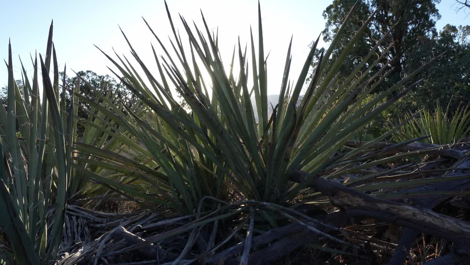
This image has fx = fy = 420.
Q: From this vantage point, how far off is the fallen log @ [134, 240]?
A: That's 160.0 centimetres.
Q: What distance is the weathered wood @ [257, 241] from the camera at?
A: It's about 161.8 centimetres away.
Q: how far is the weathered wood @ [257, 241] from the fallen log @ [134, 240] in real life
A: I get 46.5 centimetres.
